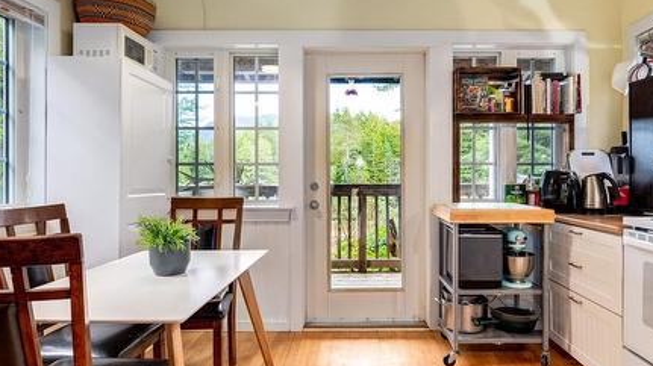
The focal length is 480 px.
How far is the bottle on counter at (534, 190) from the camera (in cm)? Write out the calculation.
Edge pixels: (533, 175), (533, 205)
Actual size ≈ 20.6 cm
Apparent size = 205 - 175 = 30 px
Depth = focal length * actual size / apparent size = 480 * 20.6 / 30 = 329.6 cm
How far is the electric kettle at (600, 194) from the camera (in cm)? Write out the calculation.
Edge pixels: (600, 172), (600, 211)
Actual size ≈ 23.8 cm
Apparent size = 211 - 172 = 39 px
Depth = focal length * actual size / apparent size = 480 * 23.8 / 39 = 292.9 cm
